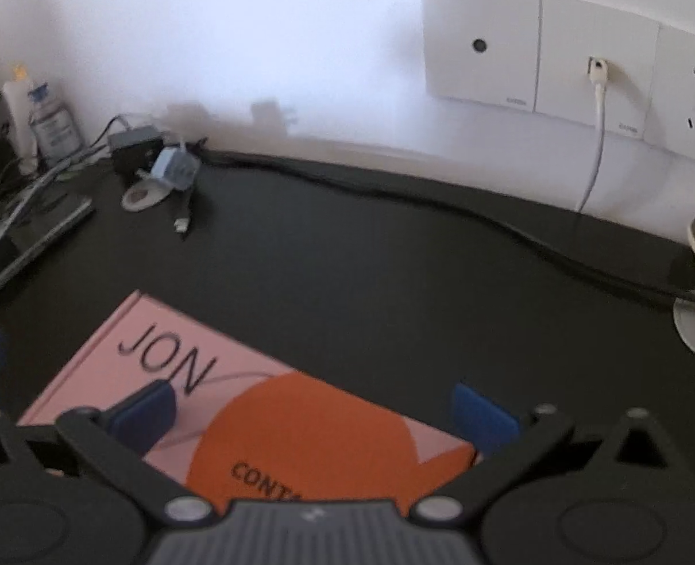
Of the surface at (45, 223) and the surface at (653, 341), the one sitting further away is the surface at (45, 223).
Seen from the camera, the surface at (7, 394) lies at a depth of 22.4 cm.
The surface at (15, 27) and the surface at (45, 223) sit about 43.9 cm from each other.
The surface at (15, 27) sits 43.8 cm from the camera.
